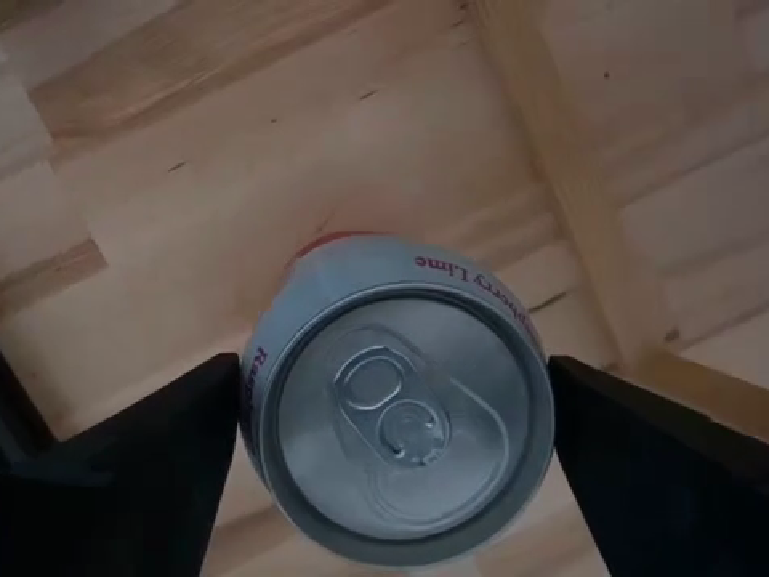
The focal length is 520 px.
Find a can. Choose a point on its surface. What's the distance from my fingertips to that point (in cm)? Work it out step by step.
Where the fingertips would meet: at (399, 383), depth ≈ 11.0 cm
Can: at (399, 406), depth ≈ 9.3 cm
Forward = object depth - fingertip depth = 9.3 - 11.0 = -1.7 cm
Right of the fingertips ≈ -0.1 cm
Down from the fingertips ≈ 0.1 cm
Total distance = √(forward² + right² + down²) = √((-1.7)² + (-0.1)² + 0.1²) = 1.7 cm
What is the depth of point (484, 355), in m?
0.094
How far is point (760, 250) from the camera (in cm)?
21.6
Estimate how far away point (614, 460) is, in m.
0.081
